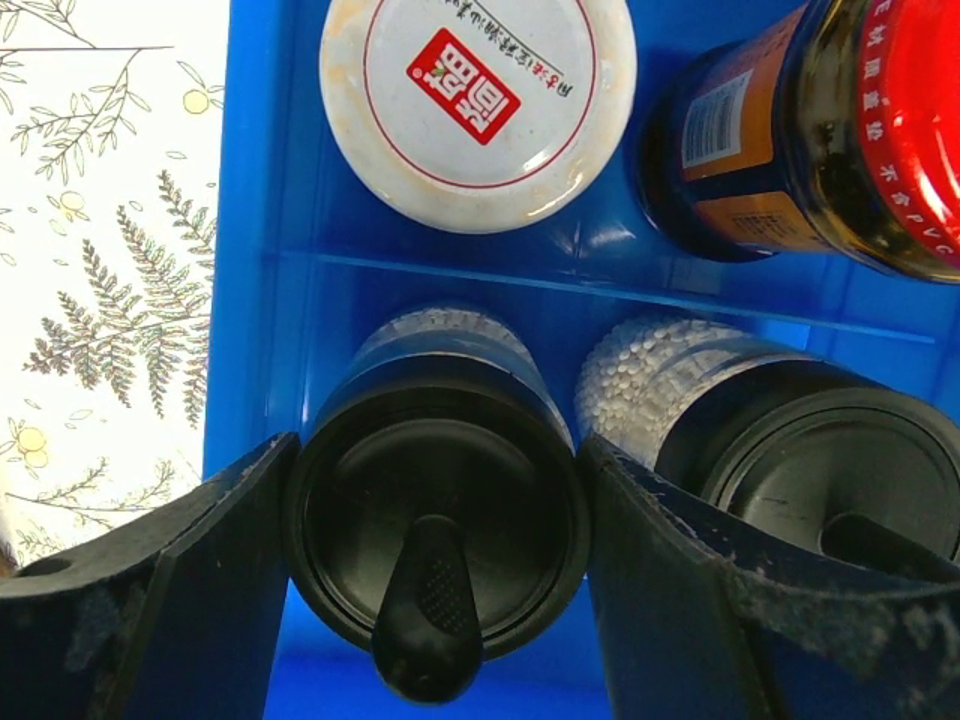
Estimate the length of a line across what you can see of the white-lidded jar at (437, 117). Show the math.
Real span ≈ 5.8 cm
Edges: (327, 117), (627, 117)
Apparent span = 627 − 327 = 300 px
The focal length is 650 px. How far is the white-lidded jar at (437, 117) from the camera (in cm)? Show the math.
Distance = focal length × real span / apparent span = 650 × 5.8 / 300 = 12.6 cm
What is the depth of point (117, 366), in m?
0.24
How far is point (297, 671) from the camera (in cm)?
24.9
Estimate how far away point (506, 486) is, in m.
0.12
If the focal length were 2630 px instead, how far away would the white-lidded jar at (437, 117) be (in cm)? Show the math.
Distance = focal length × real span / apparent span = 2630 × 5.8 / 300 = 50.8 cm
